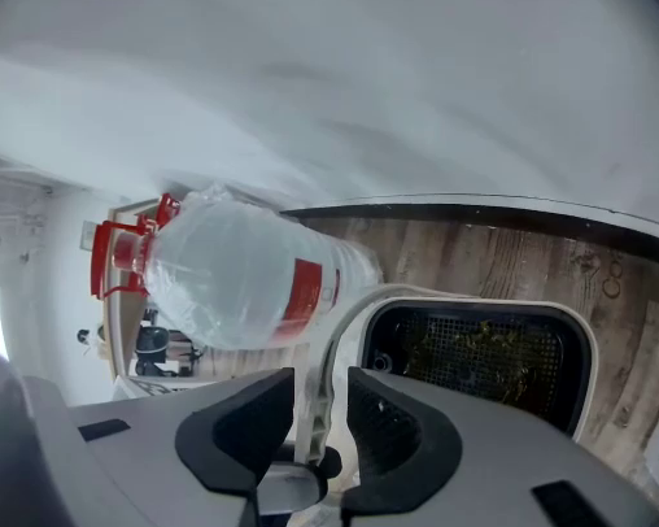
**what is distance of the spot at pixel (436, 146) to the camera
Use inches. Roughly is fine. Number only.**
8

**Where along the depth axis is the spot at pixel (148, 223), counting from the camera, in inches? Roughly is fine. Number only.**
10

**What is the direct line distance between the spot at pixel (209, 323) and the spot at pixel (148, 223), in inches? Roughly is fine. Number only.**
9

